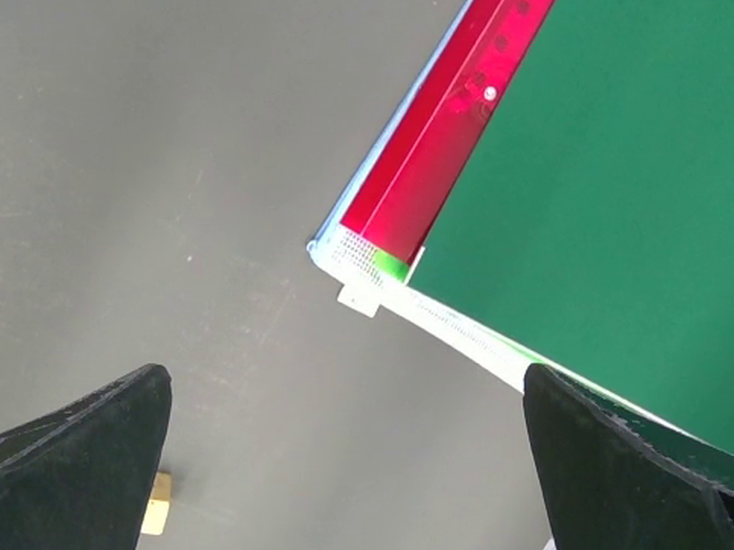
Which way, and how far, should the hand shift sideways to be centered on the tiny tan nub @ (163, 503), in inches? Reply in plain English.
Seen from the wrist camera, the tiny tan nub @ (163, 503) is offset from the fingertips by 4.4 in left.
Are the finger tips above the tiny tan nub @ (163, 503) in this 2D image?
Yes.
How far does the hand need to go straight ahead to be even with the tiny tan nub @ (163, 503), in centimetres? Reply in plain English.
The fingertips would draw even with the tiny tan nub @ (163, 503) after a forward move of 4.9 cm.
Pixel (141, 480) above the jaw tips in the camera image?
No.
